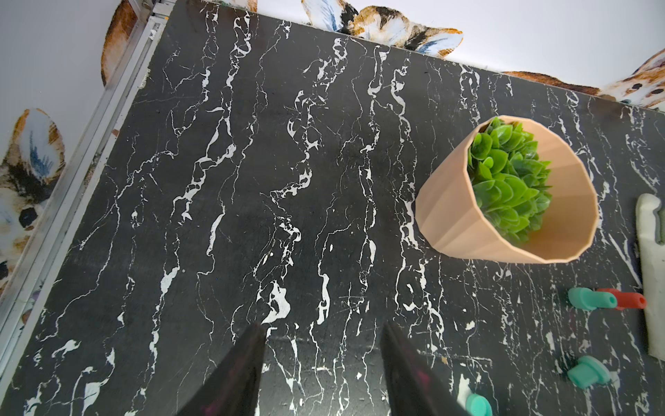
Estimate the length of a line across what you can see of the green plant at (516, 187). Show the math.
Physical span ≈ 10.4 cm
Endpoints: (481, 129), (540, 227)
Span in pixels = √((540 − 481)² + (227 − 129)²) = 114 px
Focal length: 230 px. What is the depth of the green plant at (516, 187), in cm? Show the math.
Depth = focal length × physical span ÷ span in pixels = 230 × 10.4 ÷ 114 = 21.0 cm
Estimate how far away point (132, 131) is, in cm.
29.5
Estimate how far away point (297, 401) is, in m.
0.239
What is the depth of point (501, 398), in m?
0.267
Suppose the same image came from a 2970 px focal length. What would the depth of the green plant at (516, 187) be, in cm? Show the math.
Depth = focal length × physical span ÷ span in pixels = 2970 × 10.4 ÷ 114 = 270.9 cm
